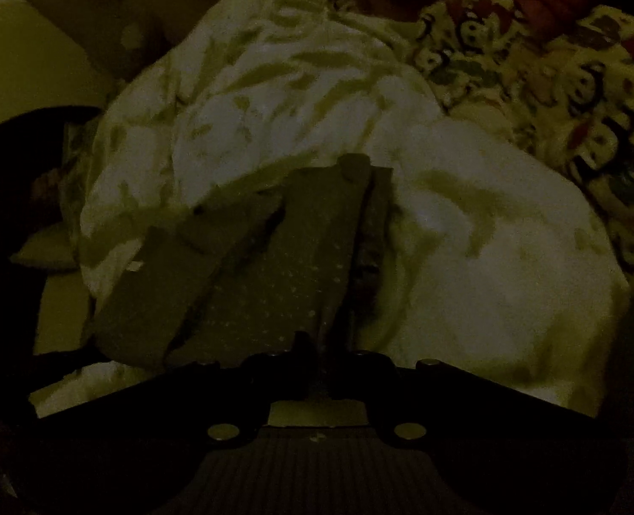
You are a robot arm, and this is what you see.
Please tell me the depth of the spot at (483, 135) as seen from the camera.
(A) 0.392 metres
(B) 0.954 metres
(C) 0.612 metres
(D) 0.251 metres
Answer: (D)
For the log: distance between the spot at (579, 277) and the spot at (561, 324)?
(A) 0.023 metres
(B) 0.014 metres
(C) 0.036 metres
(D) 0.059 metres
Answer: (C)
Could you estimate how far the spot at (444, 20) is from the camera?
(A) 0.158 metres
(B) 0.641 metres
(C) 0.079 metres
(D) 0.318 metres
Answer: (D)
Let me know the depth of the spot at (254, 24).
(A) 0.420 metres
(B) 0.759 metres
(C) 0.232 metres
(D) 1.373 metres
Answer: (A)
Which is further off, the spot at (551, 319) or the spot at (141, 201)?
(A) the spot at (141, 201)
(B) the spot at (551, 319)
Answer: (A)
